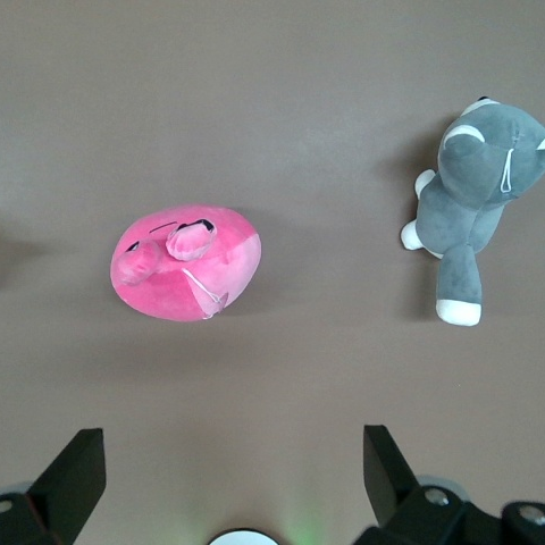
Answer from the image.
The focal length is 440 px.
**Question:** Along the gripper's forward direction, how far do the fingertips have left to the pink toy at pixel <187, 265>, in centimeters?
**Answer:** approximately 32.4 centimeters

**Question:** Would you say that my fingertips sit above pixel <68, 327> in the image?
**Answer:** no

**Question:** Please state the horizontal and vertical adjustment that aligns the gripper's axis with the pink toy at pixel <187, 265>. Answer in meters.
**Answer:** left: 0.069 meters, then up: 0.033 meters

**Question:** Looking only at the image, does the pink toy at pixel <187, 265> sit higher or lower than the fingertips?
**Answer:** higher

